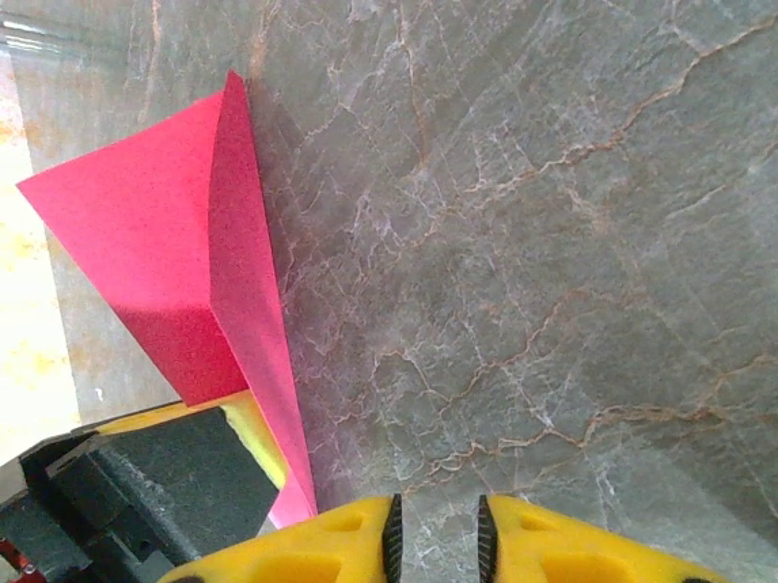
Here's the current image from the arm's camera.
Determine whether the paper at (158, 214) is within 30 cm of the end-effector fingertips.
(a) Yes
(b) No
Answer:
a
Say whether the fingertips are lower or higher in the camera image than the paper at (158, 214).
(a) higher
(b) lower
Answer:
b
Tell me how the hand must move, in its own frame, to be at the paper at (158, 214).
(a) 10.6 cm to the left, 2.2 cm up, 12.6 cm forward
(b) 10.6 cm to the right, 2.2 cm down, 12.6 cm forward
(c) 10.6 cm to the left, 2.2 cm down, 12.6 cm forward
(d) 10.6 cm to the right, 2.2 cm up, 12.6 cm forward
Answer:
a
